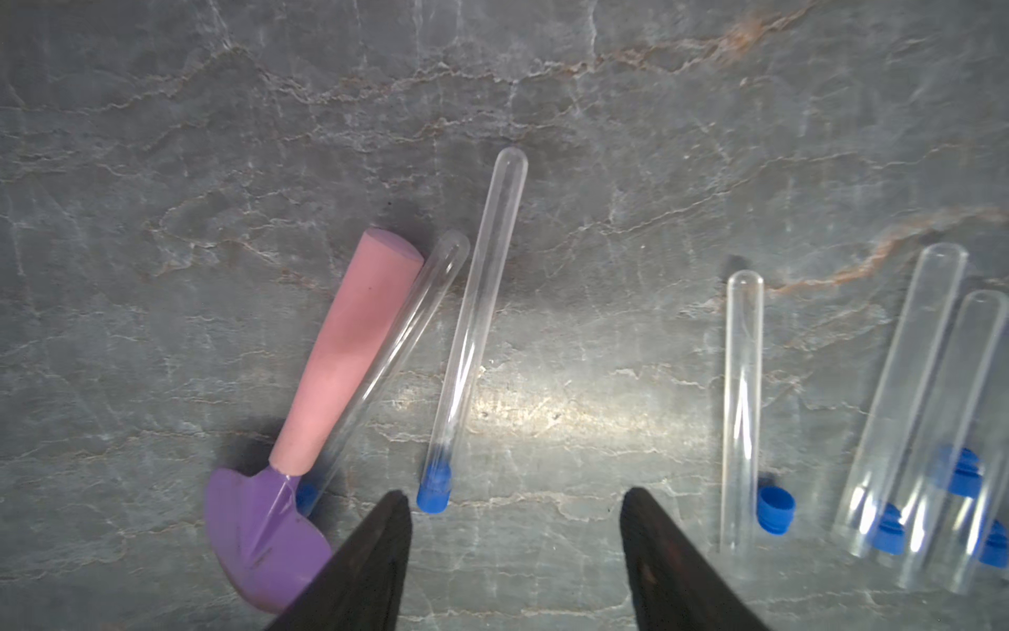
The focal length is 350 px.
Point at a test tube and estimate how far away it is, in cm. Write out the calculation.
Pixel: (513, 165)
Edges: (428, 512), (515, 148)
Span in pixels = sqrt((515 - 428)^2 + (512 - 148)^2) = 374 px
Physical span: about 15.8 cm
Distance = focal length * physical span / span in pixels = 350 * 15.8 / 374 = 14.8 cm
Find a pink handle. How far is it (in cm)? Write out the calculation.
Pixel: (387, 261)
Edges: (285, 473), (398, 236)
Span in pixels = sqrt((398 - 285)^2 + (473 - 236)^2) = 263 px
Physical span: about 10.2 cm
Distance = focal length * physical span / span in pixels = 350 * 10.2 / 263 = 13.6 cm
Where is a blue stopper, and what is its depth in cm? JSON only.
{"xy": [775, 502], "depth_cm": 17.7}
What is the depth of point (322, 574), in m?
0.07
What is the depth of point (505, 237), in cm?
15.4
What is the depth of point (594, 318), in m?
0.17
